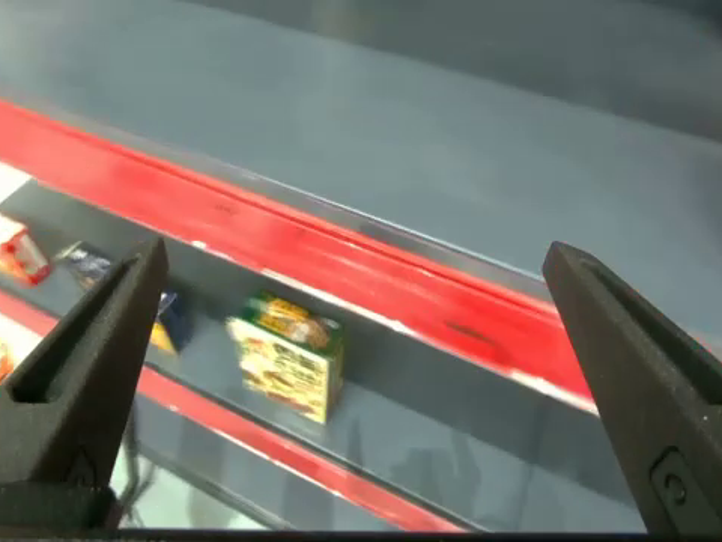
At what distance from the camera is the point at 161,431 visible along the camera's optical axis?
0.950 metres

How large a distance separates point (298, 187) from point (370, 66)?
0.398 feet

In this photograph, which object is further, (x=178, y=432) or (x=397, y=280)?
(x=178, y=432)

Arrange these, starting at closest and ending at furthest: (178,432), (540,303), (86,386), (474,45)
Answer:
1. (86,386)
2. (540,303)
3. (474,45)
4. (178,432)

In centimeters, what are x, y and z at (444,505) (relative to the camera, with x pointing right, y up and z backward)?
(9.3, -26.9, -57.4)

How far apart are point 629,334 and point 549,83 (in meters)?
0.286

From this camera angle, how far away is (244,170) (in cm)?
26.0

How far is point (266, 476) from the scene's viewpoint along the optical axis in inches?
36.16

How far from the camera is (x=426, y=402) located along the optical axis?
0.637 meters

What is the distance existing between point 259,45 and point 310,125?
0.291 feet

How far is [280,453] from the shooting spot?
1.979 ft

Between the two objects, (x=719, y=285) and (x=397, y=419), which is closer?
(x=719, y=285)

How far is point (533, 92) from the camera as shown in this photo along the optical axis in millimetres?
329

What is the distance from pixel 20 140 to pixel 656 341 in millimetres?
336

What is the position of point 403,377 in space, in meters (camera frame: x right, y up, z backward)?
(0.053, -0.139, -0.653)

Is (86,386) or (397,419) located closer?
(86,386)

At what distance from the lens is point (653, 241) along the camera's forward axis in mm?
261

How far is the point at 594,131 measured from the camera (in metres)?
0.310

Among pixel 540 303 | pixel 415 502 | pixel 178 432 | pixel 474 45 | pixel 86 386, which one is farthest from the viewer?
pixel 178 432

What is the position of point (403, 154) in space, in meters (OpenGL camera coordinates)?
(0.023, 0.066, -0.282)

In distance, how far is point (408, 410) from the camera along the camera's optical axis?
0.630 m

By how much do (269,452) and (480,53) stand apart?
501mm

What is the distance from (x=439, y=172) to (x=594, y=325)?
182 mm
